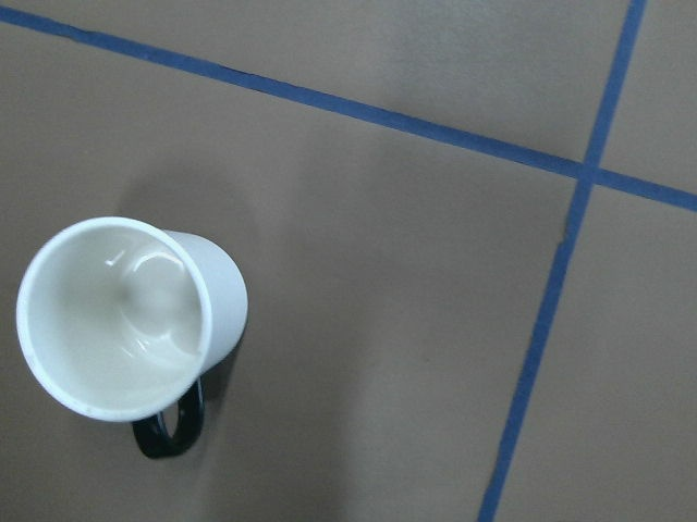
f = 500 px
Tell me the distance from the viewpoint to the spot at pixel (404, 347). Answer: 30.4 centimeters.
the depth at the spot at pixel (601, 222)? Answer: About 29.7 centimeters.
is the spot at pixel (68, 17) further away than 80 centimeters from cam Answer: no
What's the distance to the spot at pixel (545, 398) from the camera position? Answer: About 29.9 centimeters.
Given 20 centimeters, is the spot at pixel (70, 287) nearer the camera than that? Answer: no
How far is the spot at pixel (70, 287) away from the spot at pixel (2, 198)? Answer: Somewhere around 11.4 centimeters.
